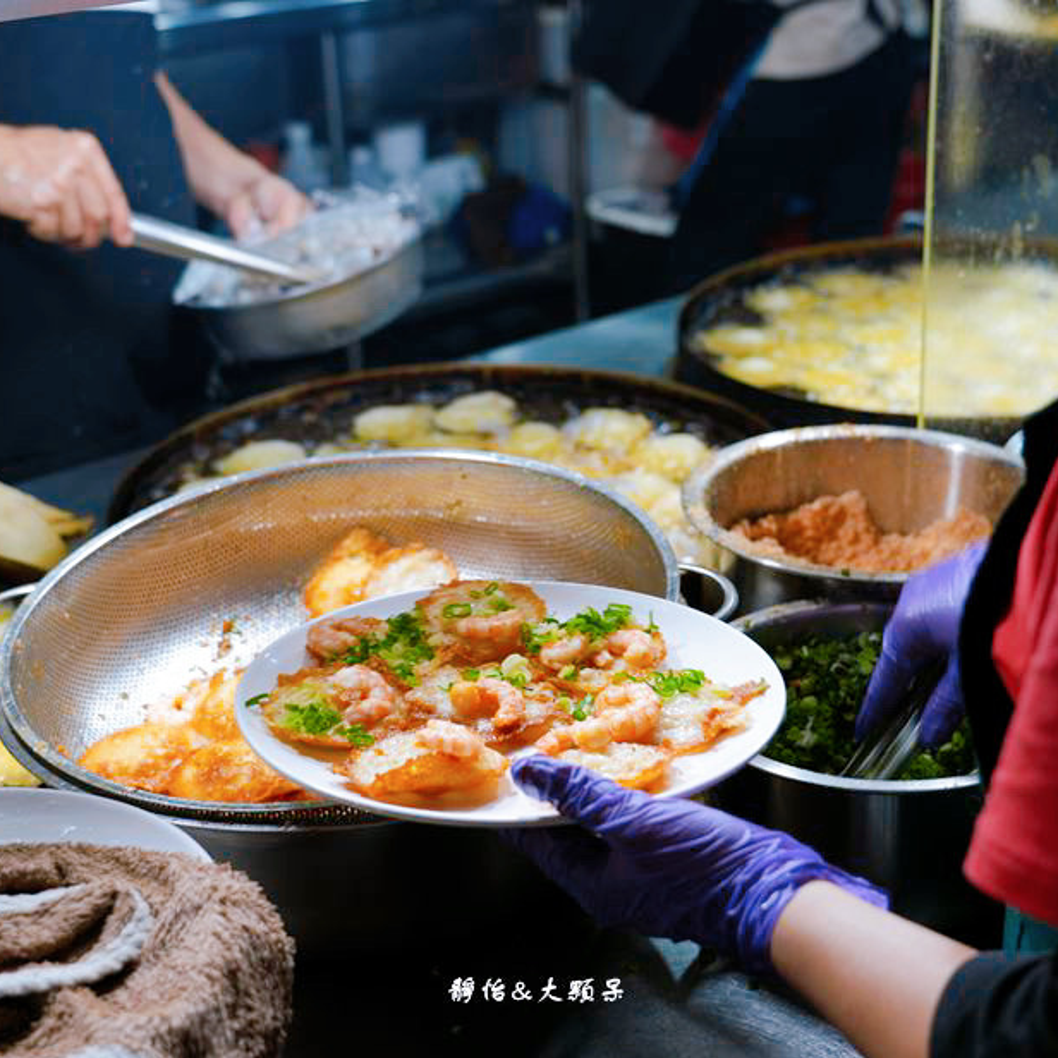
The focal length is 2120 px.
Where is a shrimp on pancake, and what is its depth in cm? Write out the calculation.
Location: (430, 766)
Endpoints: (346, 766), (507, 765)
Span in the image = sqrt((507 - 346)^2 + (766 - 765)^2) = 161 px
True span ≈ 7.2 cm
Distance from the camera = focal length * true span / span in the image = 2120 * 7.2 / 161 = 94.8 cm
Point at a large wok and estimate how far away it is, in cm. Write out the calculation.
Location: (419, 383)
Endpoints: (119, 485), (758, 411)
Span in the image = sqrt((758 - 119)^2 + (485 - 411)^2) = 643 px
True span ≈ 47.5 cm
Distance from the camera = focal length * true span / span in the image = 2120 * 47.5 / 643 = 156.6 cm
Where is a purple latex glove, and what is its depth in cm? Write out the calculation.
Location: (670, 863)
Endpoints: (507, 830), (888, 904)
Span in the image = sqrt((888 - 507)^2 + (904 - 830)^2) = 388 px
True span ≈ 16.8 cm
Distance from the camera = focal length * true span / span in the image = 2120 * 16.8 / 388 = 91.8 cm
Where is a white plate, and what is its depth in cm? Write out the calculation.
Location: (562, 601)
Endpoints: (241, 729), (784, 681)
Span in the image = sqrt((784 - 241)^2 + (729 - 681)^2) = 545 px
True span ≈ 26.5 cm
Distance from the camera = focal length * true span / span in the image = 2120 * 26.5 / 545 = 103.1 cm
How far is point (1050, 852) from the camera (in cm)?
73.3
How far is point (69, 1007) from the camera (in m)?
0.79
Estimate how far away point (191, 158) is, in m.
1.85
